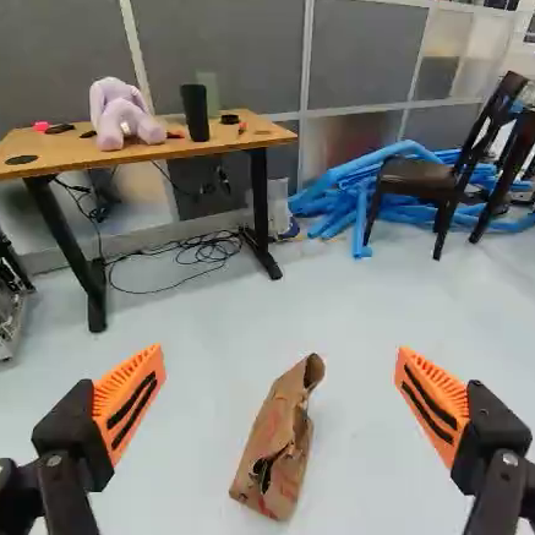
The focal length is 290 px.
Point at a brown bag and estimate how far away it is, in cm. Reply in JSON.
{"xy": [283, 437], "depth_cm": 67.7}
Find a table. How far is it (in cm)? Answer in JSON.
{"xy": [67, 151], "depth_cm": 82.9}
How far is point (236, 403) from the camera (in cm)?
105.6
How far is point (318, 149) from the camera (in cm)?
178.9
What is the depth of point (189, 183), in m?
1.67
